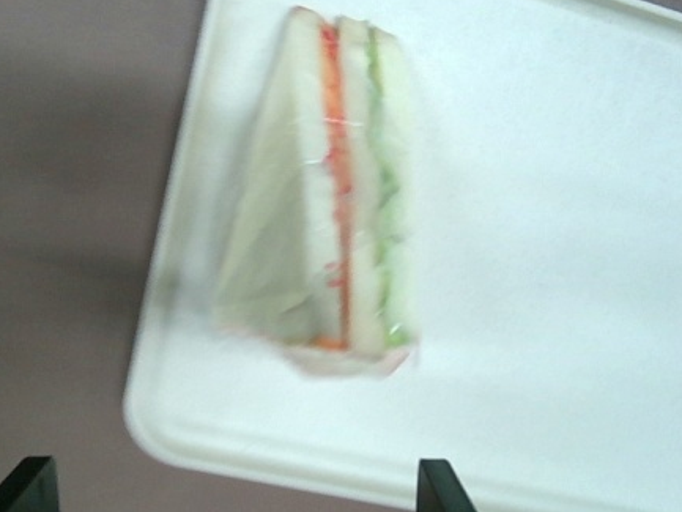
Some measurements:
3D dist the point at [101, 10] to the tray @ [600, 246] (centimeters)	25.9
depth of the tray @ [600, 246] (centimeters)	31.6
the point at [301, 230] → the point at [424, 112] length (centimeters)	10.7
